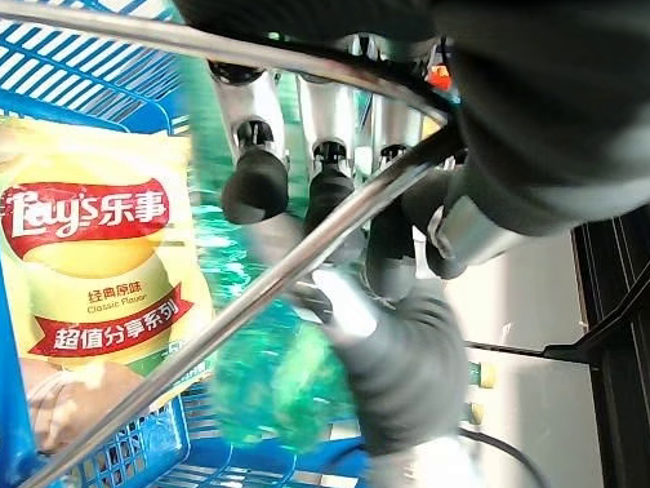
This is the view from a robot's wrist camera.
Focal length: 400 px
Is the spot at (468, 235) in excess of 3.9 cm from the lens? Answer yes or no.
Yes
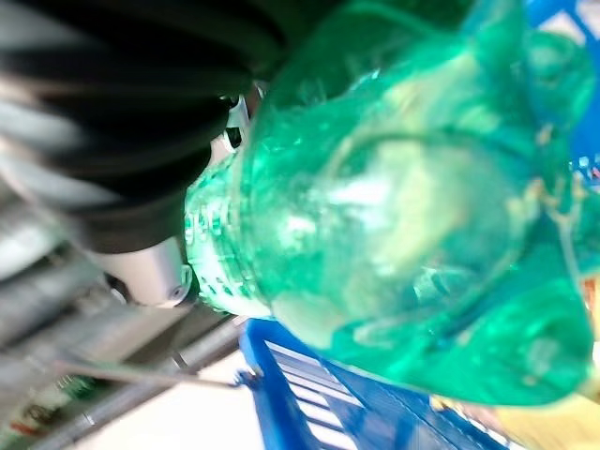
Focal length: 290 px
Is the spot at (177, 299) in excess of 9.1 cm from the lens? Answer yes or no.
Yes
